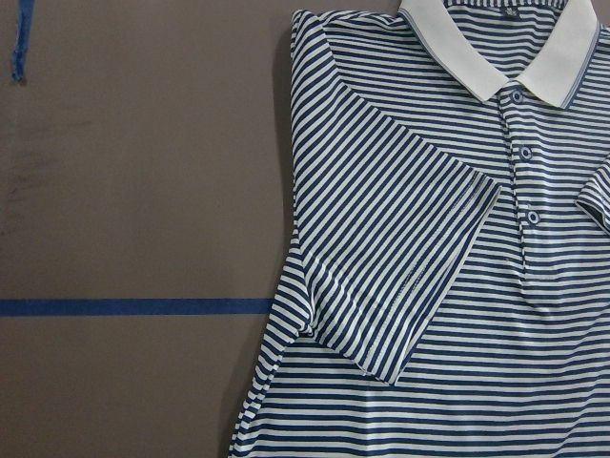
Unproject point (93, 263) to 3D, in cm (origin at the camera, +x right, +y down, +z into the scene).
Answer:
(-13.0, 2.0, 27.3)

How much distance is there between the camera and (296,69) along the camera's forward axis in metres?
0.32

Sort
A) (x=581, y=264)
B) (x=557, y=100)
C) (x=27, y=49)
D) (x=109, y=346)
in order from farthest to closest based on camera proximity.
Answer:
(x=557, y=100), (x=581, y=264), (x=27, y=49), (x=109, y=346)

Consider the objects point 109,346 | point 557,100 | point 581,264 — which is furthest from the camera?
point 557,100

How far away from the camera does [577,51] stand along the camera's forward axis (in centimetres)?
37.6

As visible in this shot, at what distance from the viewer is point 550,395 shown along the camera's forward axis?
0.988 feet

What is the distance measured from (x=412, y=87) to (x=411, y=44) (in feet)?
0.13

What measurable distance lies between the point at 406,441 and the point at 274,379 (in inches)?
3.67

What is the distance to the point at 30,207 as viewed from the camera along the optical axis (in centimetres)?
27.4

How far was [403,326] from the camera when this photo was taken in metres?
0.29

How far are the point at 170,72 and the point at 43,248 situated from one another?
0.14 m

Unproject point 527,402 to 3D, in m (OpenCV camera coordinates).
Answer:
(0.149, 0.115, 0.297)

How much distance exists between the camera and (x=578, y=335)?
1.032 ft

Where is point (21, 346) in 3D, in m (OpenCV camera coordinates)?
(-0.164, 0.067, 0.255)

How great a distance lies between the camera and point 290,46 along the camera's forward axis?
0.33 m

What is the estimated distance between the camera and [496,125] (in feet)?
1.15

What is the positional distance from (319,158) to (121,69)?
0.15 m

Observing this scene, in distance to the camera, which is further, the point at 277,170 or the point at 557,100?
the point at 557,100

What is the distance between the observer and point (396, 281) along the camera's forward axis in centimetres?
30.2

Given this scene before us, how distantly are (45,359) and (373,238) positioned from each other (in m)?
0.21

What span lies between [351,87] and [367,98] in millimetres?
15

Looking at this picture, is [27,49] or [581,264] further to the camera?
[581,264]
